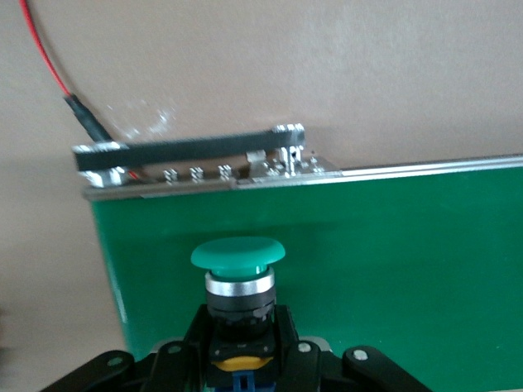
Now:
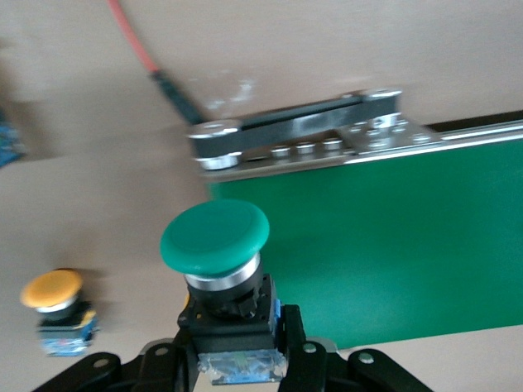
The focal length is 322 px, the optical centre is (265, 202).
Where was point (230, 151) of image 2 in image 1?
[112, 167]
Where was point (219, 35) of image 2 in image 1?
[138, 67]
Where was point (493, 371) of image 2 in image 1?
out of view
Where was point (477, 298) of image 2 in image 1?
[397, 356]
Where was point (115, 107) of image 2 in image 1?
[29, 127]
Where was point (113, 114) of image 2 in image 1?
[26, 135]
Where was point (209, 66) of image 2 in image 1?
[127, 95]
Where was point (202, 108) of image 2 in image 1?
[117, 136]
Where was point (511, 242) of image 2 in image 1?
[426, 290]
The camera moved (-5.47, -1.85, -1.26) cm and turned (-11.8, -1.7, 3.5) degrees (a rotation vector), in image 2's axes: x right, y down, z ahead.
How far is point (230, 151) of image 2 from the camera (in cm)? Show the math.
Same point in image 1: (112, 167)
Lens distortion: small
Without the rotation = (112, 167) rotated by (11.8, 1.7, -3.5) degrees = (114, 108)
Shift in x = 114 - 230 = -116 px
Pixels from centre = 114 - 265 = -151 px
Depth = (focal length * move right - pixels from centre * move ahead) / shift = (322 * (-5.47) - (-151) * (-1.26)) / (-116) = (-1761.34 - 190.26) / (-116) = -1951.6 / (-116) = 16.8 cm
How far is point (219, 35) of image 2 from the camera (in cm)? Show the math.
Same point in image 1: (138, 67)
Lens distortion: small
Without the rotation = (138, 67) rotated by (11.8, 1.7, -3.5) degrees = (124, -8)
Shift in x = 124 - 219 = -95 px
Pixels from centre = 124 - 265 = -141 px
Depth = (focal length * move right - pixels from centre * move ahead) / shift = (322 * (-5.47) - (-141) * (-1.26)) / (-95) = (-1761.34 - 177.66) / (-95) = -1939 / (-95) = 20.4 cm
